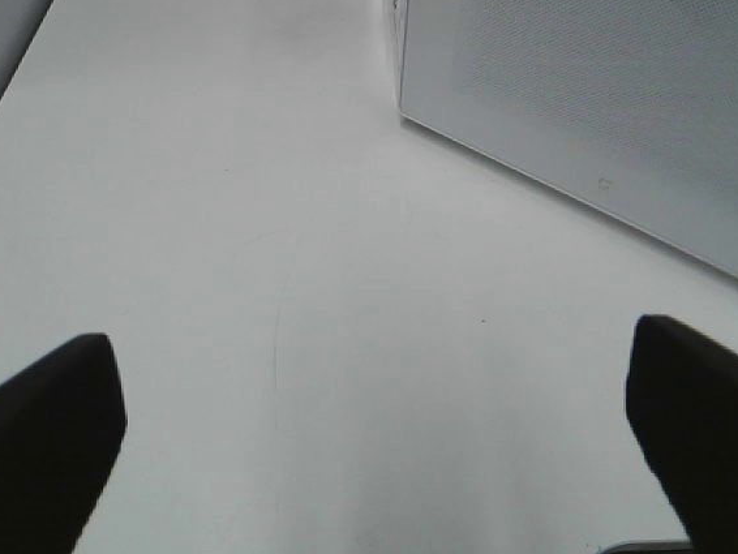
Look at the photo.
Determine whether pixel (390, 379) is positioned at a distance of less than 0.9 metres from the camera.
Yes.
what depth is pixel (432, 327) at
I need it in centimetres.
Maybe 40.9 centimetres.
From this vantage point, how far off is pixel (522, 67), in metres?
Roughly 0.415 metres from the viewpoint.
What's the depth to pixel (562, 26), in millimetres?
About 378 millimetres from the camera.
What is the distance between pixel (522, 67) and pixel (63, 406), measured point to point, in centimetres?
My estimate is 38.0 centimetres.
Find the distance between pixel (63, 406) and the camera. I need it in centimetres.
That's 10.3 centimetres.
